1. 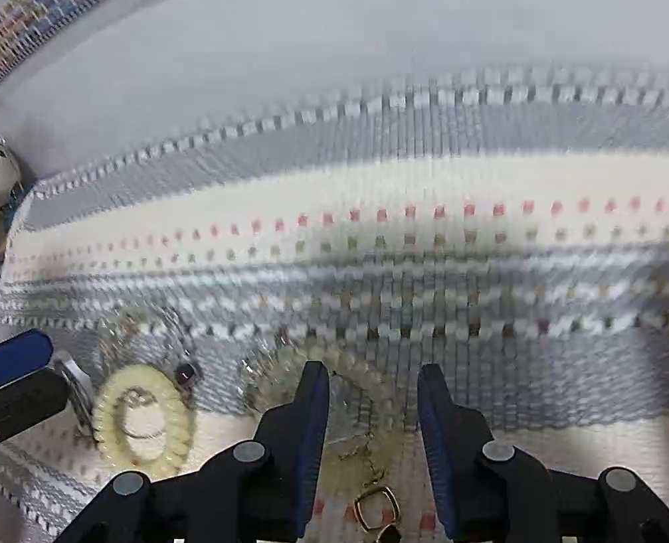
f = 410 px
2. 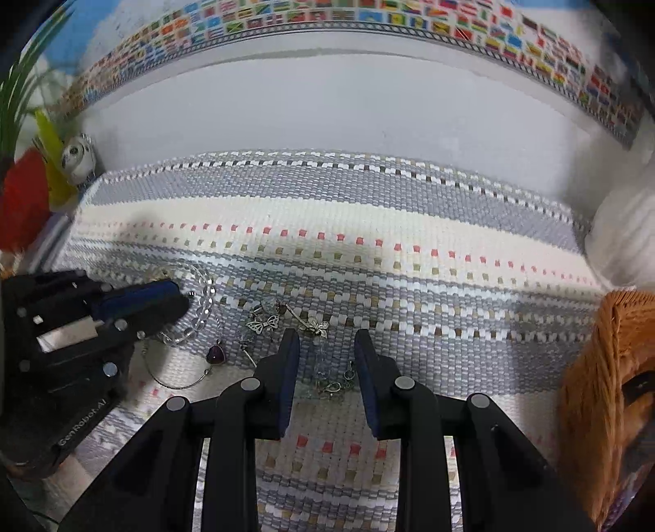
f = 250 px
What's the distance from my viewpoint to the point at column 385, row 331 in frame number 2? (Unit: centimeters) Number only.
13.0

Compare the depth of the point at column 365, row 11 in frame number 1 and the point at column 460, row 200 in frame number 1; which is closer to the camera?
point at column 460, row 200 in frame number 1

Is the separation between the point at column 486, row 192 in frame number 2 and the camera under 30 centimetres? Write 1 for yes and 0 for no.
1

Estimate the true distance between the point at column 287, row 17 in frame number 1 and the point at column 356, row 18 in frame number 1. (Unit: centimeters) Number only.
4.1

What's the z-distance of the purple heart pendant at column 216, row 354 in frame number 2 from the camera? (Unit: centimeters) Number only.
12.4

